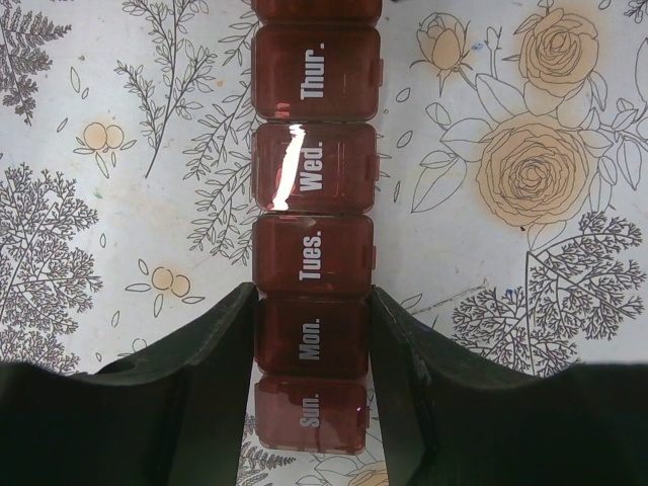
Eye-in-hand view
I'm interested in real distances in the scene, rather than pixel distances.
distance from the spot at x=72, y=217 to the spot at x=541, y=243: 18.2 cm
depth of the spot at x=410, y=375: 8.0 cm
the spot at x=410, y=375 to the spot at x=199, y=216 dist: 10.5 cm
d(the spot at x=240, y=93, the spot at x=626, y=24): 13.4 cm
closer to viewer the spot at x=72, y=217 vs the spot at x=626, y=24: the spot at x=626, y=24
